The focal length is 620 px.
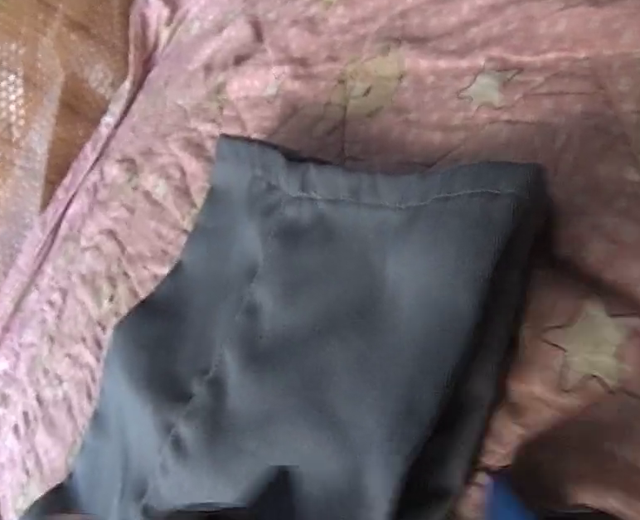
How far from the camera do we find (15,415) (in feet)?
1.522

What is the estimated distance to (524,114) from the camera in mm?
200

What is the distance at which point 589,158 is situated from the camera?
173 millimetres

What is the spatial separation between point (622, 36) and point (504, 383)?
12.8 centimetres

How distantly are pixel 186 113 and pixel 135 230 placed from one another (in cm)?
10.1

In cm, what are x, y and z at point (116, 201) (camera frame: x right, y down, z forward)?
(-16.7, -5.1, 49.1)

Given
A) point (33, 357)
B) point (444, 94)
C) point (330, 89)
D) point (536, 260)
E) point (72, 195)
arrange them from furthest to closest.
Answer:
point (72, 195)
point (33, 357)
point (330, 89)
point (444, 94)
point (536, 260)

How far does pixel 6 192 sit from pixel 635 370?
674mm

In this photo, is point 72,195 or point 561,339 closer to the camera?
point 561,339

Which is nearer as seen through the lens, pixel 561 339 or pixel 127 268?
pixel 561 339

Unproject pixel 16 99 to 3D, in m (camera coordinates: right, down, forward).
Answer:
(-0.344, -0.191, 0.626)

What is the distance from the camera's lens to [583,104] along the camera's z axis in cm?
18.5

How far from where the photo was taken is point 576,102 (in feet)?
0.612

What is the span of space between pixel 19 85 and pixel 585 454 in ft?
2.243

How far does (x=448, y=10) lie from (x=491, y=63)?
0.056 metres

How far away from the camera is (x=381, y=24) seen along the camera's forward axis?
0.995ft

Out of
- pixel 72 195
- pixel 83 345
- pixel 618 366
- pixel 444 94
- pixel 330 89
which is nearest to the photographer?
pixel 618 366

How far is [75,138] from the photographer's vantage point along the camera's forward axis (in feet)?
2.169

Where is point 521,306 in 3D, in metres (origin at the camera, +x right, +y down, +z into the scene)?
(0.054, 0.012, 0.161)

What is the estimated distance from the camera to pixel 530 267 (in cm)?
16.5

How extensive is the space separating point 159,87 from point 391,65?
1.170ft

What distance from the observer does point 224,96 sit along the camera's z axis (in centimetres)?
41.3

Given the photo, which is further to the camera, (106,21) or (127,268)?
(106,21)
